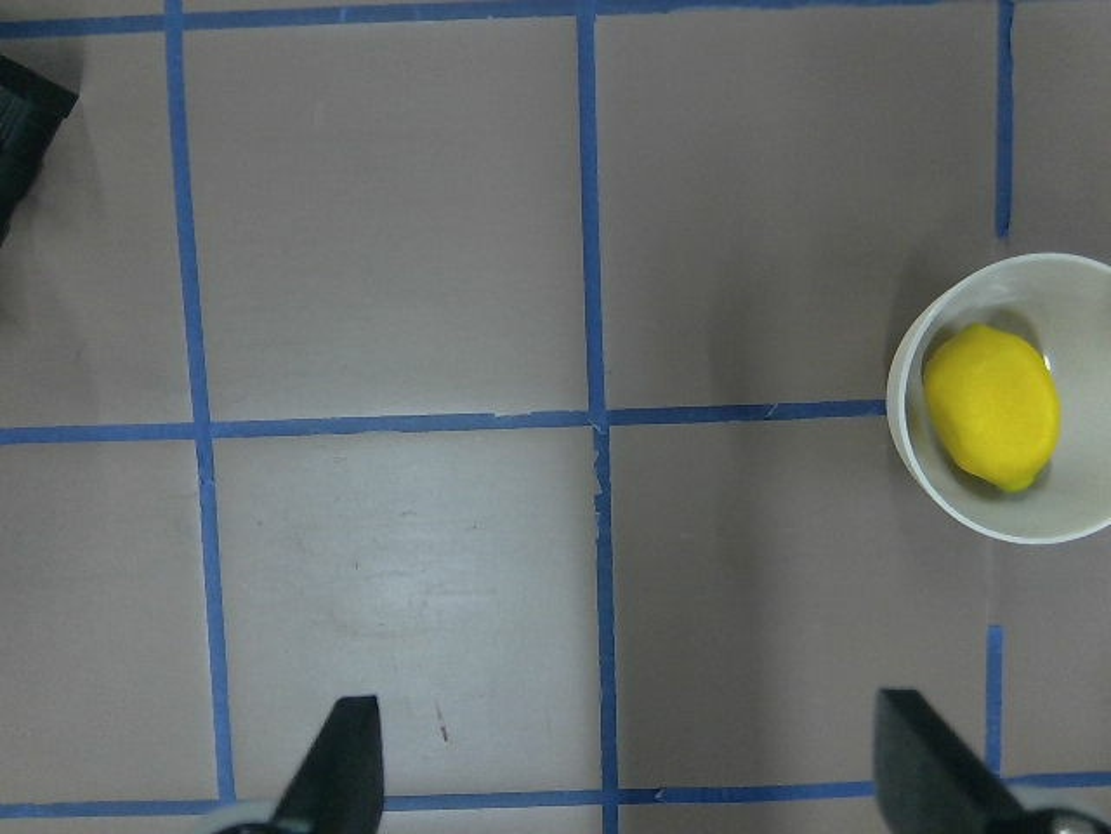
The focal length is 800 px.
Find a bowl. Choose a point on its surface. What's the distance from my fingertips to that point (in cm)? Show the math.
Where the fingertips would meet: at (622, 709), depth ≈ 16.0 cm
Bowl: at (1047, 516), depth ≈ 43.8 cm
Ahead = object depth - fingertip depth = 43.8 - 16.0 = 27.8 cm
Right of the fingertips ≈ 25.3 cm
Down from the fingertips ≈ -0.5 cm
Straight-line distance = √(ahead² + right² + down²) = √(27.8² + 25.3² + (-0.5)²) = 37.6 cm
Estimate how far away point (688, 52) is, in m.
0.47
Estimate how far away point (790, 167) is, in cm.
47.3
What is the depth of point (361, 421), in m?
0.49
